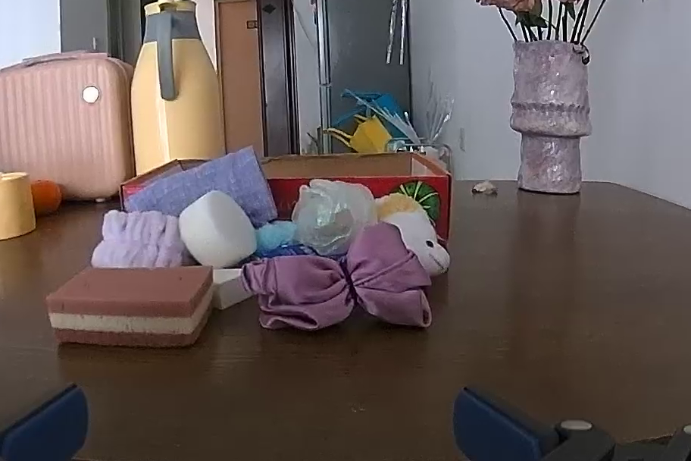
- After spinning the image a half circle, would the sponge lie left or right of centre?
- right
- If the sponge were turned to face the purple scrunchie, would it be facing to the right or left in the photo?
- right
